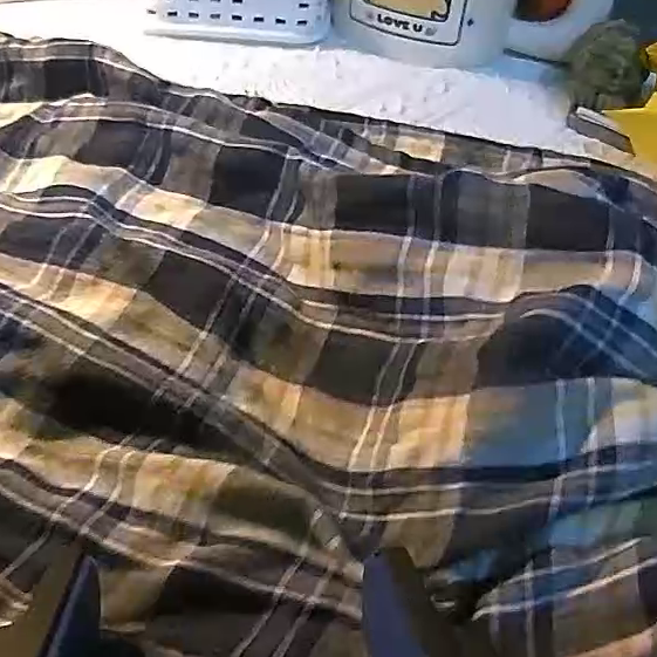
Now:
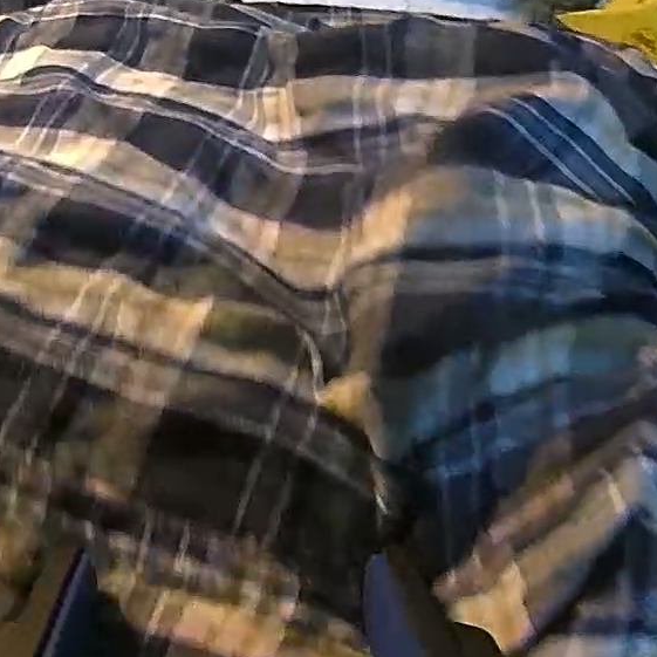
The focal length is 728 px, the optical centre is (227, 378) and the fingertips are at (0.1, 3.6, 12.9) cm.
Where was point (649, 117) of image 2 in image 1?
out of view
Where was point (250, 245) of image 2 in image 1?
[270, 416]
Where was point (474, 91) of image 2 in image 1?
[526, 265]
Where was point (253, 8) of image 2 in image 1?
[284, 116]
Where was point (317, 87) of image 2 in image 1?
[359, 245]
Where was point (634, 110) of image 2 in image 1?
out of view
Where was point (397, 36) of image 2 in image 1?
[448, 196]
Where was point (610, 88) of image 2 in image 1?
out of view
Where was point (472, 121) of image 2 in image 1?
[526, 313]
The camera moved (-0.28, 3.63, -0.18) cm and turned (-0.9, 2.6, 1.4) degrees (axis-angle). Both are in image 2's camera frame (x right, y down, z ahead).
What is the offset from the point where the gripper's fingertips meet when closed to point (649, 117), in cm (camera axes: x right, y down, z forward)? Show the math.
Match in image 1: out of view, so can't triangulate
Estimated depth ≈ 15.3 cm
Right of the camera ≈ 10.7 cm
Down from the camera ≈ -6.6 cm
Offset = (right, down, depth) − fingertips = (10.7, -6.6, 15.3) − (0.1, 3.6, 12.9) = (10.6, -10.2, 2.4) cm
Would the fingertips close on that exact spot? no
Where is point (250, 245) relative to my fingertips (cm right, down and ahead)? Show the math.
Match in image 1: (270, 416)
Lens distortion: small
Without the rotation = (270, 416) rotated by (0.9, -2.6, -1.4) degrees = (238, 404)
Shift in y = 404 − 245 = 159 px
Pixels from centre = 404 − 378 = 26 px
Depth = (focal length × move down − pixels from centre × move ahead) ÷ shift = (728 × 3.63 − 26 × (-0.18)) ÷ 159 = (2642.64 − (-4.68)) ÷ 159 = 2647.32 ÷ 159 = 16.6 cm
Right of the camera = (x − centre x) × depth ÷ focal length = (250 − 227) × 16.6 ÷ 728 = 0.5 cm
Down from the camera = (y − centre y) × depth ÷ focal length = (245 − 378) × 16.6 ÷ 728 = -3.0 cm
Offset = (right, down, depth) − fingertips = (0.5, -3.0, 16.6) − (0.1, 3.6, 12.9) = (0.4, -6.6, 3.7) cm
Would the fingertips close on that exact spot? no
